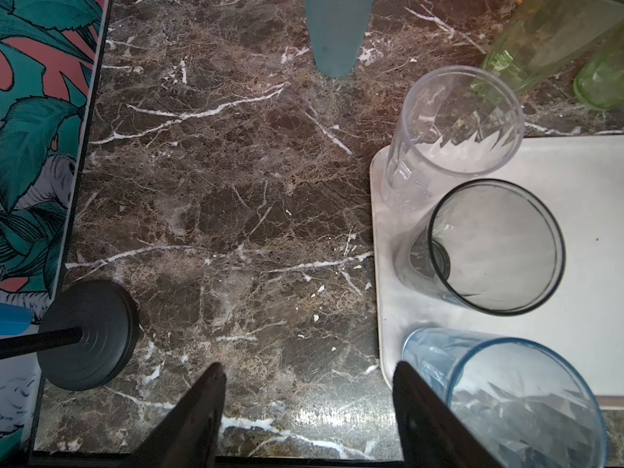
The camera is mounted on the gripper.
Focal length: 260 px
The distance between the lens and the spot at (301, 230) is 322 mm.
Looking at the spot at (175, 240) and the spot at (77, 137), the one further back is the spot at (77, 137).
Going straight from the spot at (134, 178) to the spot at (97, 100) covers 138 mm.
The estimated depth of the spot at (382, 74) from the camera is 358 mm.
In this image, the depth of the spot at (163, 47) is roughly 384 mm.
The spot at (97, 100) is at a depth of 373 mm.
